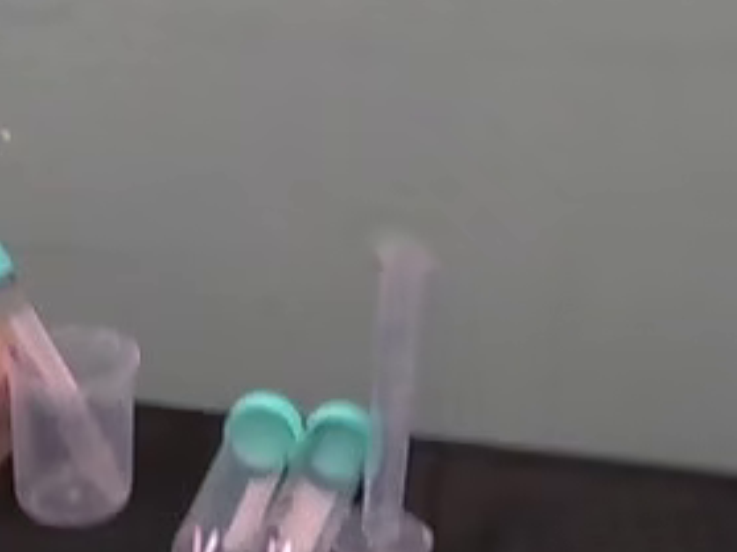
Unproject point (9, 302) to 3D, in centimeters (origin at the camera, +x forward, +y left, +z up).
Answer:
(41.2, 14.7, -1.1)

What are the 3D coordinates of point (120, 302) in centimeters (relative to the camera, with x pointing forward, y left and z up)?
(81.8, 19.9, -2.1)

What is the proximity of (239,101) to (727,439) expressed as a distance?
1.407 feet

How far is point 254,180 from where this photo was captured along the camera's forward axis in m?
0.77

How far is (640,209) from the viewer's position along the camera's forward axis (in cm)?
73.4

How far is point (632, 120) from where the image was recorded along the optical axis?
2.340 feet

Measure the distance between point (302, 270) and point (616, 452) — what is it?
10.59 inches

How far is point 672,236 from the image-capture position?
2.419 feet

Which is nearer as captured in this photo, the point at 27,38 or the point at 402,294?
the point at 402,294

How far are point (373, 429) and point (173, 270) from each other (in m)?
0.42

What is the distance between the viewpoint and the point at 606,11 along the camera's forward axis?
0.69 m

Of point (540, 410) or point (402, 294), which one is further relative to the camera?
point (540, 410)

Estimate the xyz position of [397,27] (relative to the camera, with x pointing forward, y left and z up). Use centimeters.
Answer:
(71.1, -1.9, 17.0)

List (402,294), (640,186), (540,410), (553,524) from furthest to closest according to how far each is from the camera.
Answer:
1. (540,410)
2. (640,186)
3. (553,524)
4. (402,294)

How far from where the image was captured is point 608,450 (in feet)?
2.62

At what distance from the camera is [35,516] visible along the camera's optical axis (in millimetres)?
426

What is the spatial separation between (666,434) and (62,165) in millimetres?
496

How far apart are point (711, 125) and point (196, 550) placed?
47.2 centimetres

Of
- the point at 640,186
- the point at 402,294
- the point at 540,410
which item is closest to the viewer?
the point at 402,294

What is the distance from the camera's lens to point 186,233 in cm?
78.7

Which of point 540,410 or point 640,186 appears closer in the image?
point 640,186

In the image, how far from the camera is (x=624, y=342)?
76.9 cm

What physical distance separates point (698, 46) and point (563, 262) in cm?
17.0
